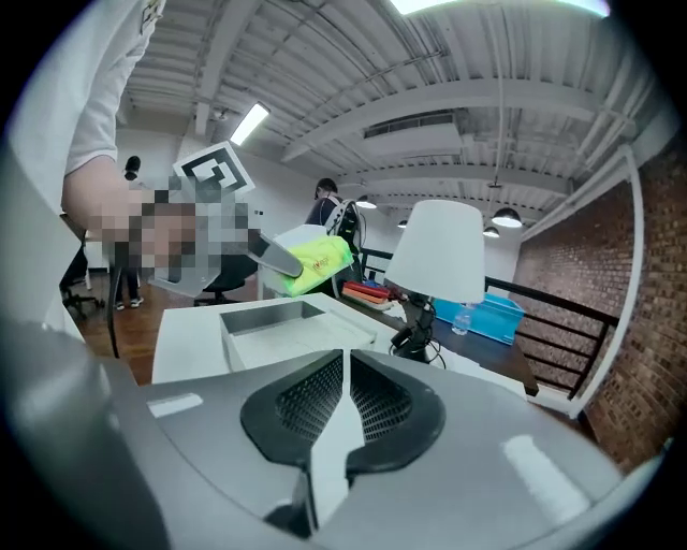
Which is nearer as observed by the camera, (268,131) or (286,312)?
(286,312)

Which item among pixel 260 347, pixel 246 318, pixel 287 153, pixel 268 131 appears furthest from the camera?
pixel 287 153

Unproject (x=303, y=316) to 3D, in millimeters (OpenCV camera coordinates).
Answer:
(-118, 127, 443)

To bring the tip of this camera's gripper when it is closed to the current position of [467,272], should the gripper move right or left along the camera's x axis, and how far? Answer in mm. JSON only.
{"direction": "right", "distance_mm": 212}

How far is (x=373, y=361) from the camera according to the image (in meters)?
0.087

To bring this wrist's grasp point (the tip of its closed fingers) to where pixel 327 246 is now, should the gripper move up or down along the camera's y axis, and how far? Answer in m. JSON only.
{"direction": "up", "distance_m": 0.094}

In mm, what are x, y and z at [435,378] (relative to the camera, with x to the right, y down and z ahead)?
(44, 52, 65)

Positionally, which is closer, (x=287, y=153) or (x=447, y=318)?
(x=447, y=318)

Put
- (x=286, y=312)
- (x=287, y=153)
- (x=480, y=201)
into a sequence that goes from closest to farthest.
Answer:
1. (x=286, y=312)
2. (x=287, y=153)
3. (x=480, y=201)

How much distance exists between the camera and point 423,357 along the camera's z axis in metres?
0.341

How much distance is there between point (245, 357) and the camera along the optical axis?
0.608ft

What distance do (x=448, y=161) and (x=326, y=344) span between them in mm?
3833

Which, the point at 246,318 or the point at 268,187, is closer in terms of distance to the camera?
the point at 246,318

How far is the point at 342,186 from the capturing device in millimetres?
4600

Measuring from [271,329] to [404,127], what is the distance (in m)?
2.737

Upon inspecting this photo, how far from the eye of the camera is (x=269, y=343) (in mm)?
232

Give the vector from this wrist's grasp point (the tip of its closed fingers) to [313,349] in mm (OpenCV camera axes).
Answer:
(-43, 74, 140)

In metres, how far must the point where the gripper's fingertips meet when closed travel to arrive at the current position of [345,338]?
0.204

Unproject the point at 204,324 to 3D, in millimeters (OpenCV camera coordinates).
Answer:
(-360, 137, 329)

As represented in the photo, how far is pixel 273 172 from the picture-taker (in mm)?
3391

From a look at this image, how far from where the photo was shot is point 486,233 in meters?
3.730

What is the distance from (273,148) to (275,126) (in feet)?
2.867

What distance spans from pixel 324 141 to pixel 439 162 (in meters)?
2.306

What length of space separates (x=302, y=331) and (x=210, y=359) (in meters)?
0.195

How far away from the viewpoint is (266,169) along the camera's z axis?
3.266 meters

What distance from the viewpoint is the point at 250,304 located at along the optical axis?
0.498 metres

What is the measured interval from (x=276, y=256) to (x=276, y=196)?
420.1 centimetres
